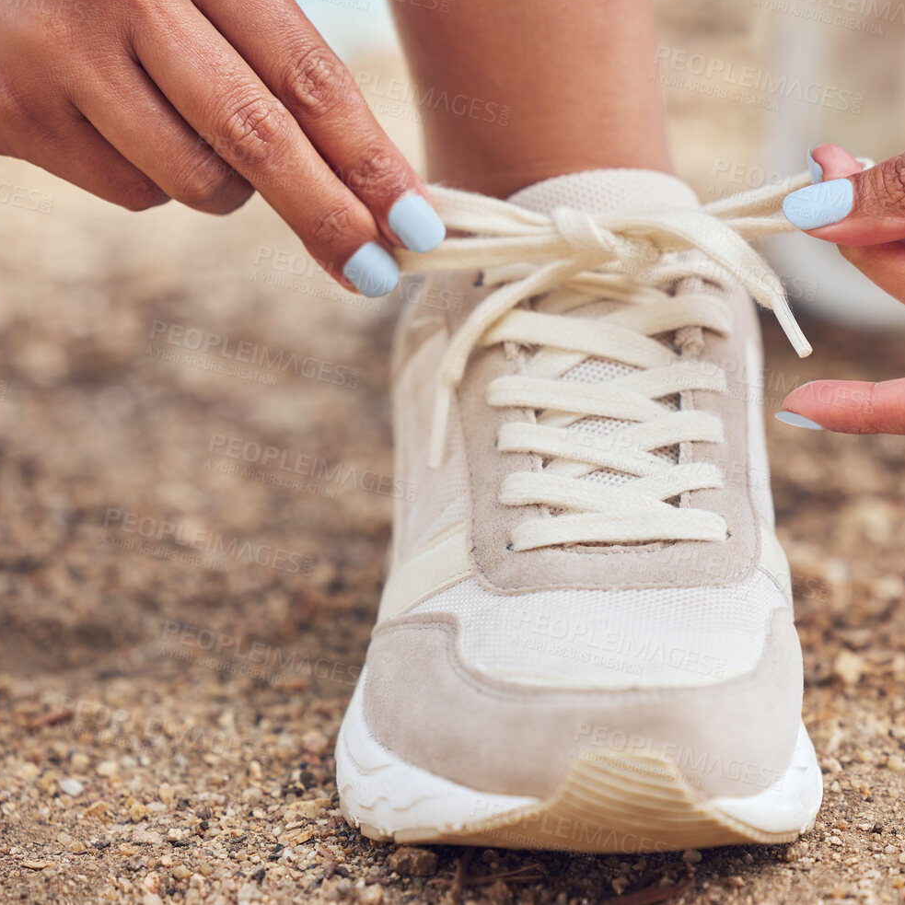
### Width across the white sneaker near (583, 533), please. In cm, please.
8.7

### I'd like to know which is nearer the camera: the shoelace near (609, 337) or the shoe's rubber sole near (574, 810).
shoe's rubber sole

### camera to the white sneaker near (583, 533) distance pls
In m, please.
0.375

